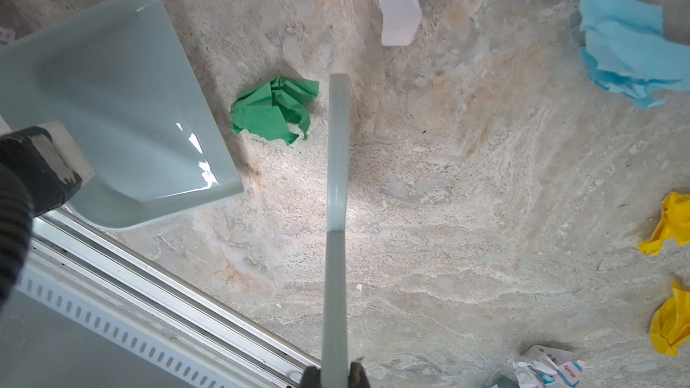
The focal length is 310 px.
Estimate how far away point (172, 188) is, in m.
0.26
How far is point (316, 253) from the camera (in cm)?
27.0
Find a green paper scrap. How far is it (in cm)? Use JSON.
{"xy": [275, 110], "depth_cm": 19.9}
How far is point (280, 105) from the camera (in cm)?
20.2
